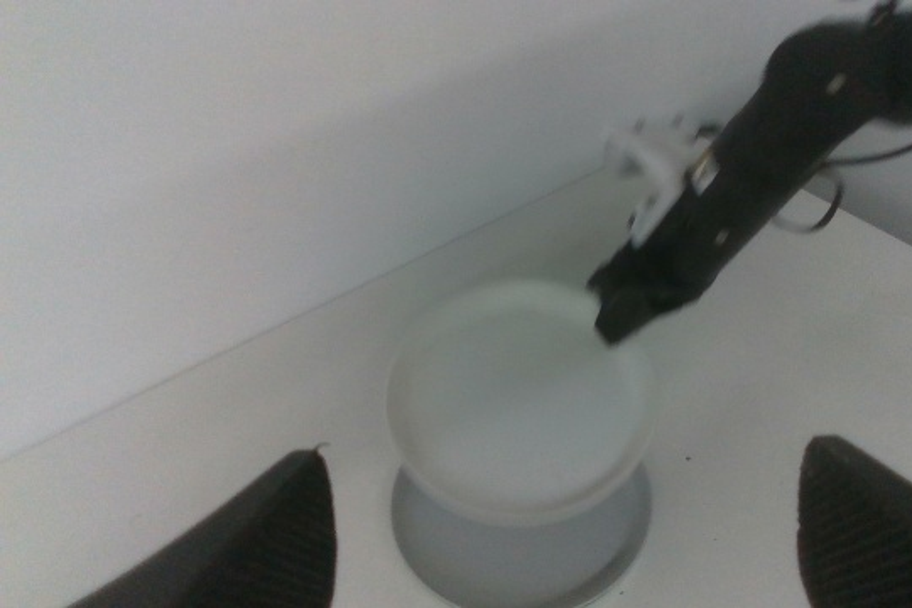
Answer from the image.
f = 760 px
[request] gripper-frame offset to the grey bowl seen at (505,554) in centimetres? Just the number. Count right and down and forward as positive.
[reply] -2.8, 28.7, 32.9
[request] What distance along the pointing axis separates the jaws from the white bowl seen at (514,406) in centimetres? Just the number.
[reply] 37.3
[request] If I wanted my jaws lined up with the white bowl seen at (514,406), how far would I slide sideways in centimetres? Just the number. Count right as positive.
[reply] -2.2
